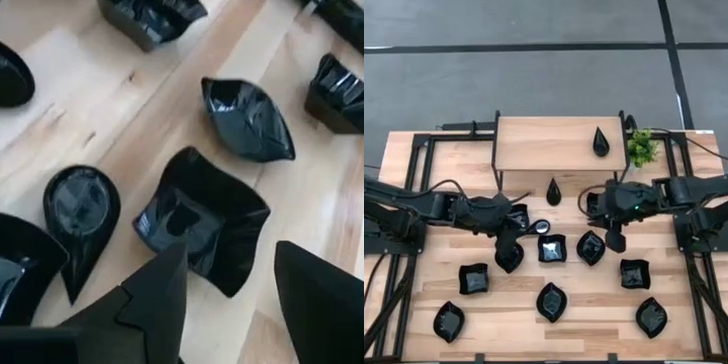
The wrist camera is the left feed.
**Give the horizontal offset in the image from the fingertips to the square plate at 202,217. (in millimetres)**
left by 10mm

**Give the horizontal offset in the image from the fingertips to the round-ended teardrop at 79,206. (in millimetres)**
left by 92mm

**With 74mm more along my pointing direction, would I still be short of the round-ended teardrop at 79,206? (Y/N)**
Y

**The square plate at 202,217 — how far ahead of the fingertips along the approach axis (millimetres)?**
158mm

